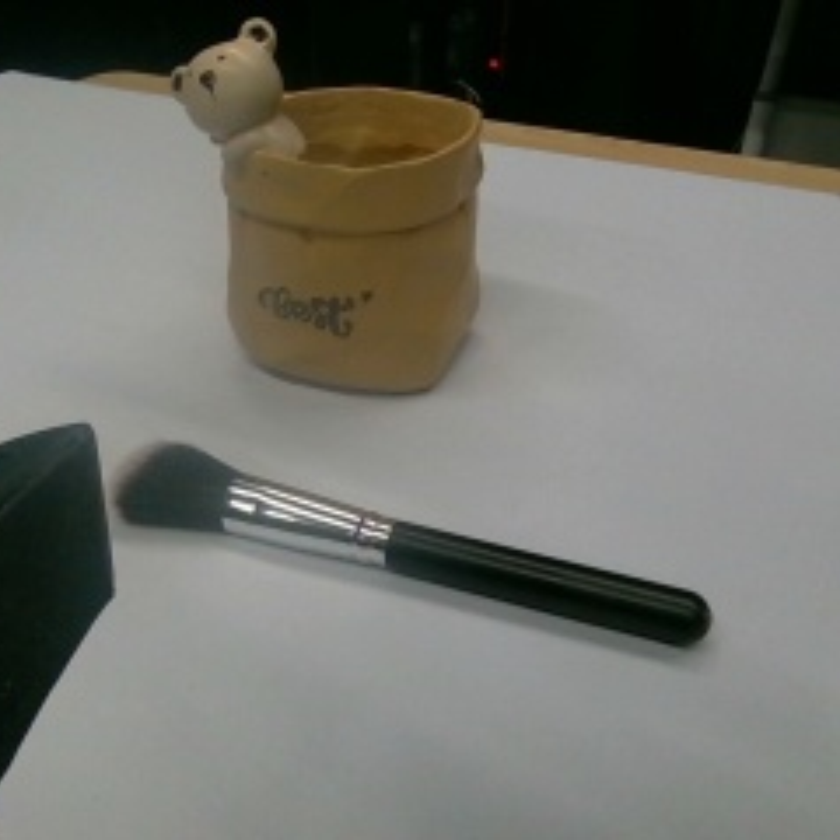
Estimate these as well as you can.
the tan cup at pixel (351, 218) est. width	2.9 inches
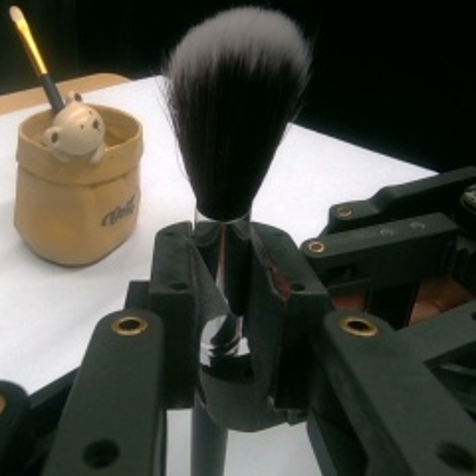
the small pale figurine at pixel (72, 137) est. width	1.2 inches
